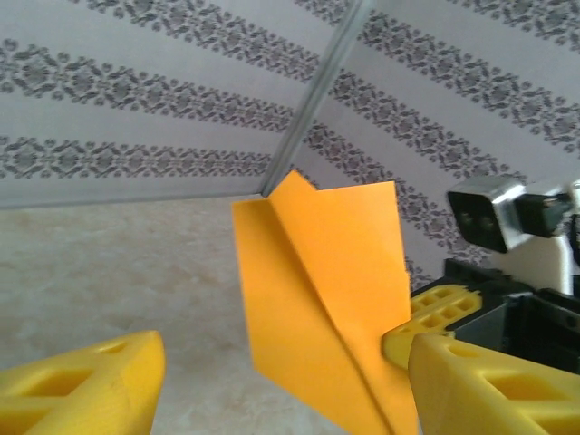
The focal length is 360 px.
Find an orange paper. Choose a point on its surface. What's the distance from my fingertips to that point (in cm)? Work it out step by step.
Where the fingertips would meet: pixel (287, 350), depth ≈ 9.4 cm
Orange paper: pixel (324, 278), depth ≈ 19.7 cm
Ahead = object depth − fingertip depth = 19.7 − 9.4 = 10.3 cm
Right of the fingertips ≈ 2.2 cm
Down from the fingertips ≈ -0.2 cm
Total distance = √(ahead² + right² + down²) = √(10.3² + 2.2² + (-0.2)²) = 10.5 cm
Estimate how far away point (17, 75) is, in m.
0.464
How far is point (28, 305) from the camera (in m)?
0.425
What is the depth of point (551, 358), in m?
0.192
